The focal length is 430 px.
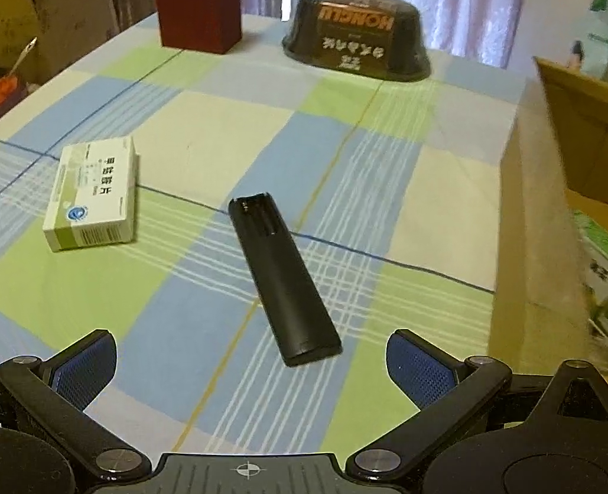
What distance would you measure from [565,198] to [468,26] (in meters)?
1.367

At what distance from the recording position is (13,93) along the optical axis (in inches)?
35.65

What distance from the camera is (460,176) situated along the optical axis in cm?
41.9

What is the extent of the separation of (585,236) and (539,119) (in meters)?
0.093

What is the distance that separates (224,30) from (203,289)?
0.411 metres

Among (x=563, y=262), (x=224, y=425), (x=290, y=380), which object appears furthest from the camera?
(x=290, y=380)

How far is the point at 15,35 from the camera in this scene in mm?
941

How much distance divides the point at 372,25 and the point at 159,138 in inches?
11.92

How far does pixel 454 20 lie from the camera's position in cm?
129.6

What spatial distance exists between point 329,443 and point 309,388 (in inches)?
1.51

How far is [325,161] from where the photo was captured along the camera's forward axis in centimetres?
42.1

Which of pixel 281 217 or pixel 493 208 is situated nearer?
pixel 281 217

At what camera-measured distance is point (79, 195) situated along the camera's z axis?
13.12 inches

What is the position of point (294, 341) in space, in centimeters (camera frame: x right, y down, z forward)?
(-0.5, 6.0, 27.6)

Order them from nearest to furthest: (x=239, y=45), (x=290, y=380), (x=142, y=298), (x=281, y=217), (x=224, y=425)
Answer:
(x=224, y=425), (x=290, y=380), (x=142, y=298), (x=281, y=217), (x=239, y=45)

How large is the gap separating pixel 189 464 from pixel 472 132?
1.643ft

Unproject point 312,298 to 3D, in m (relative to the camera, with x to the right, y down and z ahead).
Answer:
(0.006, 0.035, 0.299)

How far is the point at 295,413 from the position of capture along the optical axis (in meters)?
0.253

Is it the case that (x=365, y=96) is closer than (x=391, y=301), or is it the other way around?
(x=391, y=301)

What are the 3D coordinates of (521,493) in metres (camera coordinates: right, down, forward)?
(0.032, 0.034, 0.050)

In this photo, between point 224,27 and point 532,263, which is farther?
point 224,27

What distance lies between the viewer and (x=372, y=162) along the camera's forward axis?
0.423m

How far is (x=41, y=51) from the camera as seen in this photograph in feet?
3.246
